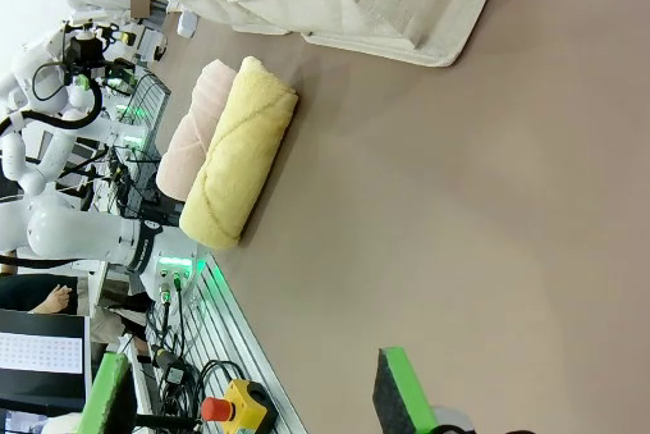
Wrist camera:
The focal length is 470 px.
What would you say the width of the yellow towel at column 257, row 112 is? I need it in centimeters. Roughly is fine.
Answer:
7 centimetres
In the real world, how long is the yellow towel at column 257, row 112? I need it in centimeters. Roughly is fine.
Answer:
22 centimetres
